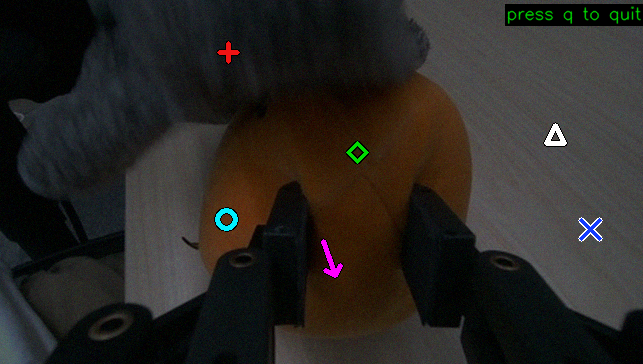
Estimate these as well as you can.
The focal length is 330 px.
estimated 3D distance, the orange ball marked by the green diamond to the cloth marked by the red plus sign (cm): 4
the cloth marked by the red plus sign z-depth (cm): 7
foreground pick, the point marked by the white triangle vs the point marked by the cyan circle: point marked by the cyan circle
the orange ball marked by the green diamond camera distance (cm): 9
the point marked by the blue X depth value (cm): 20
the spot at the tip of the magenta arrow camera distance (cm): 9
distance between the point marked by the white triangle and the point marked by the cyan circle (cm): 27
